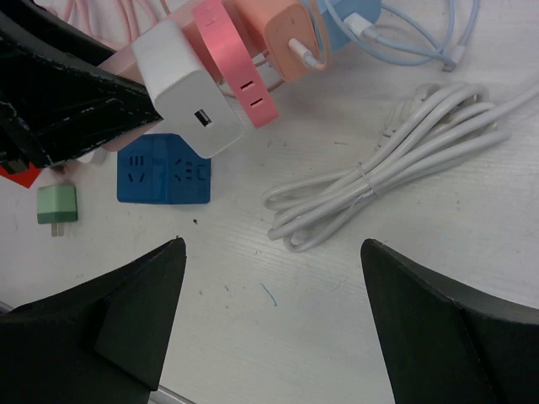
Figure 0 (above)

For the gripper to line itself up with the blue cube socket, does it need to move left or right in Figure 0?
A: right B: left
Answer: B
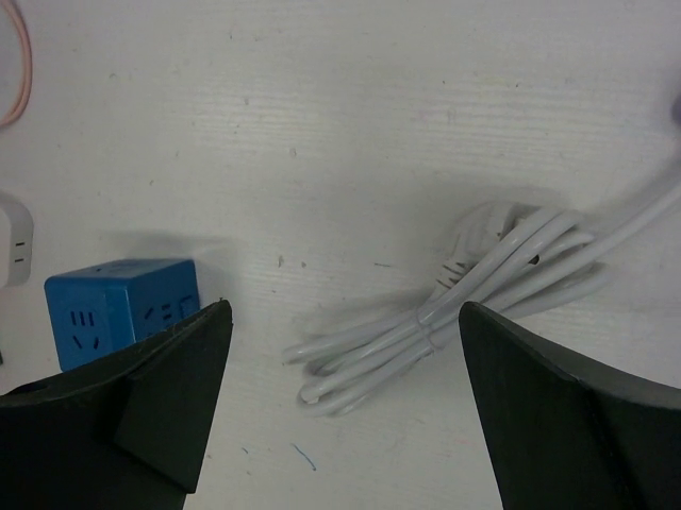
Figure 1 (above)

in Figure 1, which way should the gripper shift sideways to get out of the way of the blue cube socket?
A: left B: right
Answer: B
